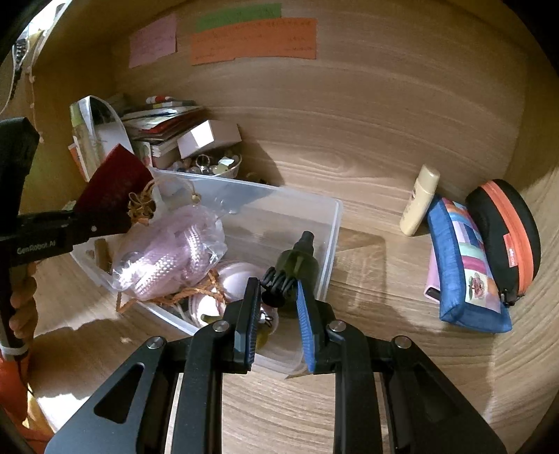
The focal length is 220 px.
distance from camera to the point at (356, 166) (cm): 29
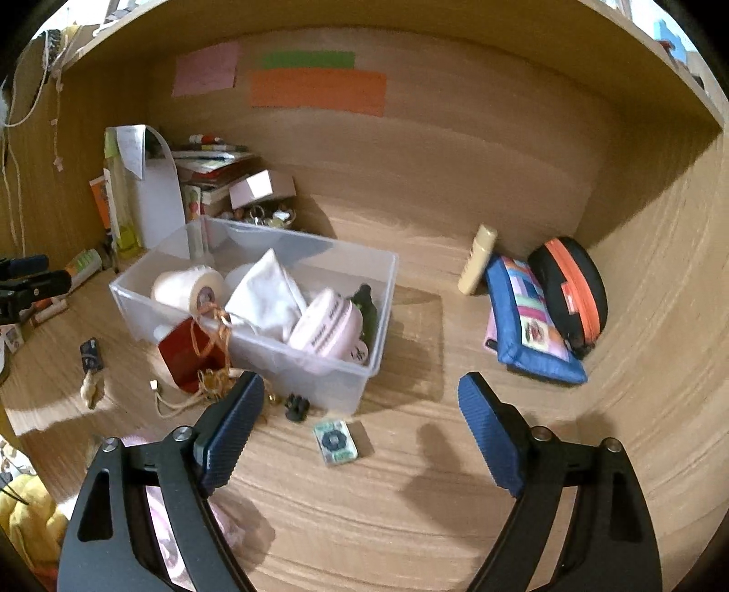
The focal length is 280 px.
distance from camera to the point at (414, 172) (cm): 35
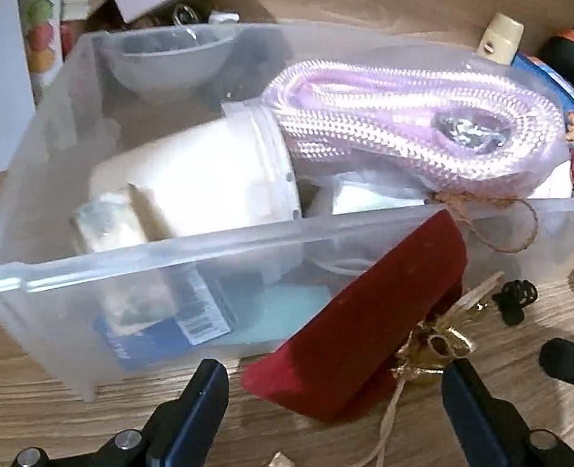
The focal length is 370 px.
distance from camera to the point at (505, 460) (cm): 6
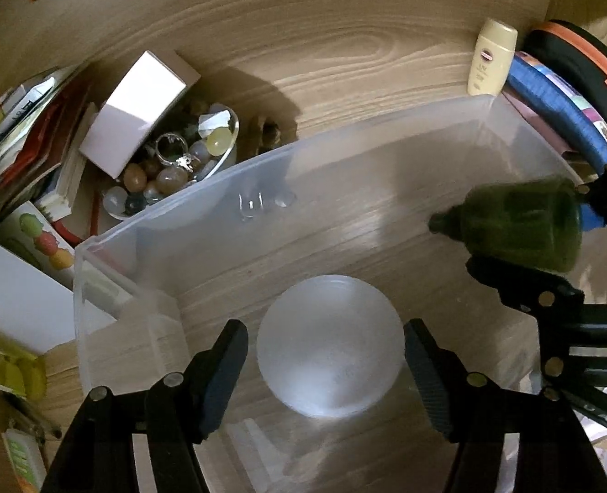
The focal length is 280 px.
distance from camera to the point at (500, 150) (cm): 14
